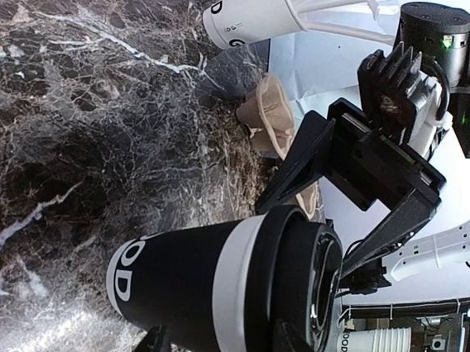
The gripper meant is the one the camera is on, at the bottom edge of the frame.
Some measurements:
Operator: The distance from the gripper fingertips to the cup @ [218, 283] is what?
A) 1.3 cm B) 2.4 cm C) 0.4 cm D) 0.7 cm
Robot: B
